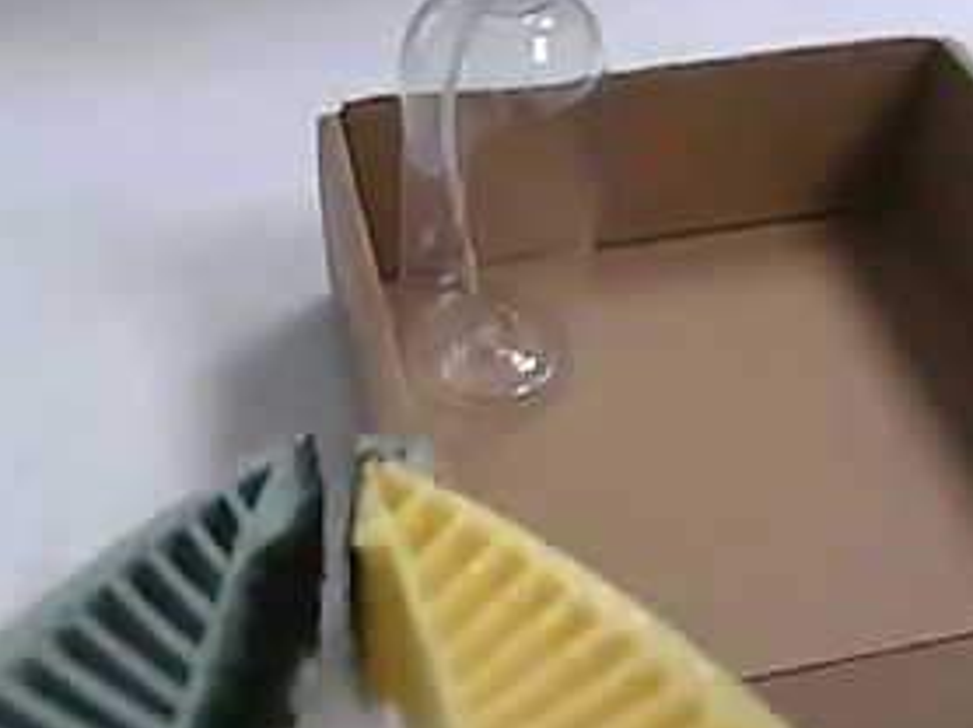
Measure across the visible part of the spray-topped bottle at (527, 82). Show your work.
Physical span: about 4.5 cm
Edges: (399, 71), (598, 88)
Span in pixels = sqrt((598 - 399)^2 + (88 - 71)^2) = 200 px
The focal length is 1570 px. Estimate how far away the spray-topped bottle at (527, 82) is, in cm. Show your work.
Depth = focal length * physical span / span in pixels = 1570 * 4.5 / 200 = 35.3 cm
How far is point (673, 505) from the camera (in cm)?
37.5
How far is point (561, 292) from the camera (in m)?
0.40
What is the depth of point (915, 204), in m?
0.44
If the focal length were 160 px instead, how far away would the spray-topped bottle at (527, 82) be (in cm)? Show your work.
Depth = focal length * physical span / span in pixels = 160 * 4.5 / 200 = 3.6 cm
